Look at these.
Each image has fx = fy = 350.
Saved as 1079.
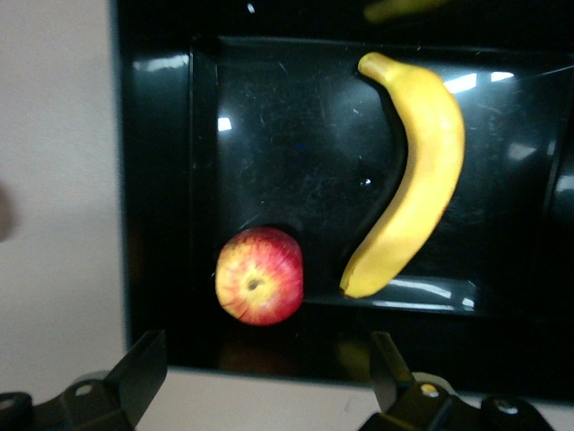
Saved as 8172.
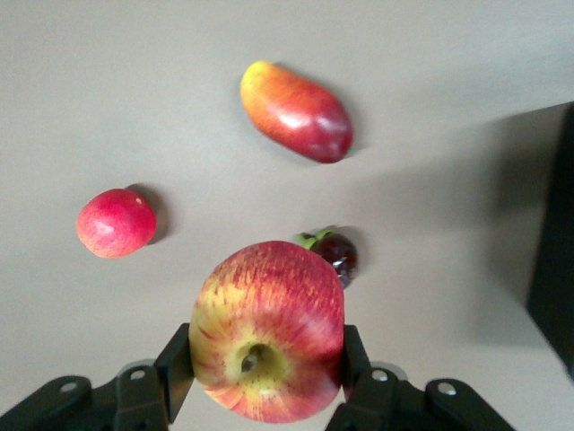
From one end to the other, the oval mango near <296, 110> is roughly 11.7 centimeters.
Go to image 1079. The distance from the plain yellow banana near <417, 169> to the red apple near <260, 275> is 13.6 centimeters.
